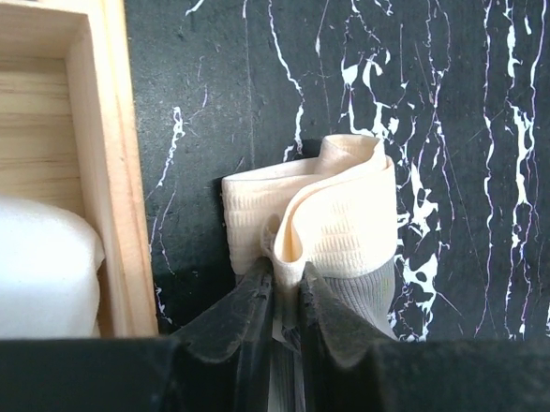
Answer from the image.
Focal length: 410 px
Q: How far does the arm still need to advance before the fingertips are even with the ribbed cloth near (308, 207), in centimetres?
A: About 1.0 centimetres along the axis.
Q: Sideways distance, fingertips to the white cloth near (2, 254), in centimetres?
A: Just about 5.7 centimetres to the left.
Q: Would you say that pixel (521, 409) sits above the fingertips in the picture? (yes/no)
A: No.
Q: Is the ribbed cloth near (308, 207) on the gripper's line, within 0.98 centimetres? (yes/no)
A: No
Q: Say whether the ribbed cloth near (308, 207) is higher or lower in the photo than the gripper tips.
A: In the photo, the ribbed cloth near (308, 207) appears higher than the gripper tips.
